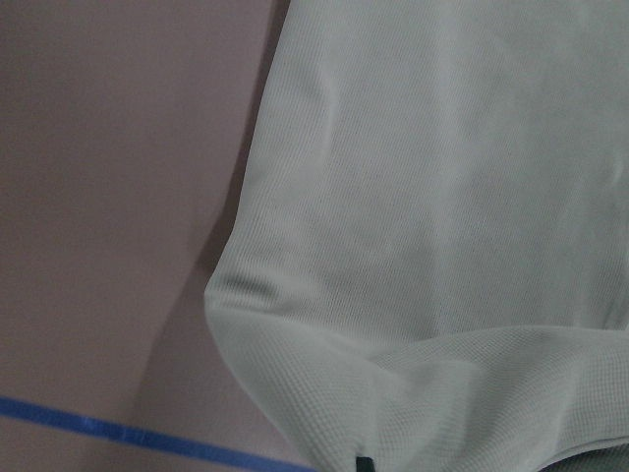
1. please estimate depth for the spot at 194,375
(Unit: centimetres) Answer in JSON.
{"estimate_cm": 27.2}
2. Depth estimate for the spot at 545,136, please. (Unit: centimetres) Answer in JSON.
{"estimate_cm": 33.6}
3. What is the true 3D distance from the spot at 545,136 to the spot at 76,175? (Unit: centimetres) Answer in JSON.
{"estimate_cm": 31.5}
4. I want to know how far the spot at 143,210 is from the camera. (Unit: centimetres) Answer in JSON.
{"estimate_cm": 26.0}
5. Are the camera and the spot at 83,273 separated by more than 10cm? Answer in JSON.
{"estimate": true}
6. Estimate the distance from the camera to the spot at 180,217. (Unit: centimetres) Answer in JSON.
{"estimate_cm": 26.4}
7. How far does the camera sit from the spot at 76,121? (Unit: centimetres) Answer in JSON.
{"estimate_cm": 25.0}
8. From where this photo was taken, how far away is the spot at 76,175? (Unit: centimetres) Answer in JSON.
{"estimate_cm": 25.1}
